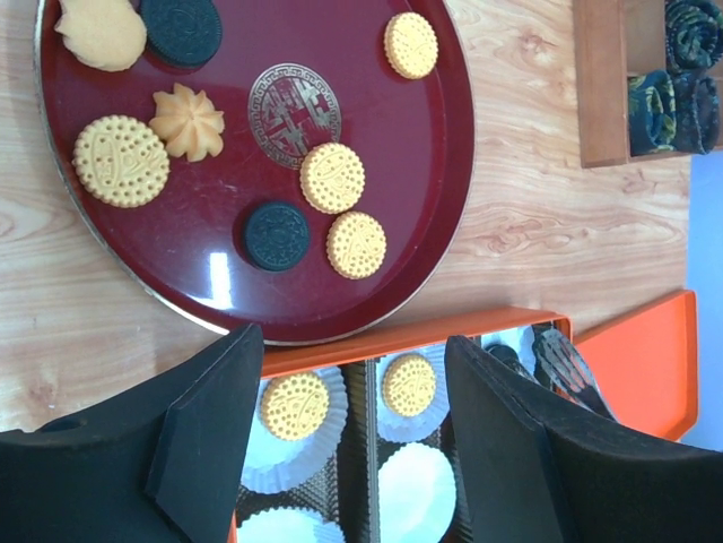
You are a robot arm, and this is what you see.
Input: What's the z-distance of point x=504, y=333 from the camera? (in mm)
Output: 453 millimetres
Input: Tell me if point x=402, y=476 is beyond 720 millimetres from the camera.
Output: No
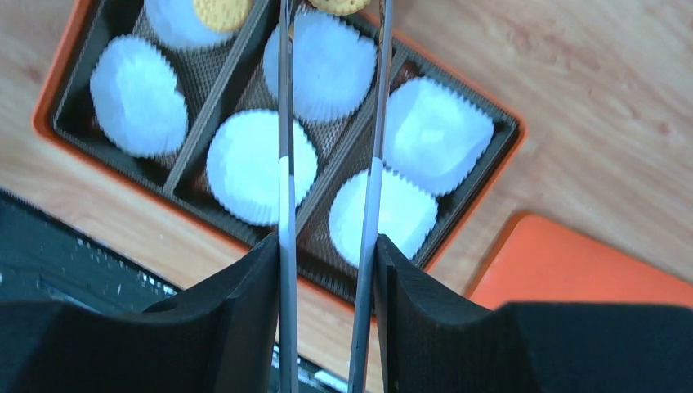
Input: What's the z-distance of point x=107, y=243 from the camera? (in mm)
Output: 345 millimetres
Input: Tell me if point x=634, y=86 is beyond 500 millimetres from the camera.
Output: No
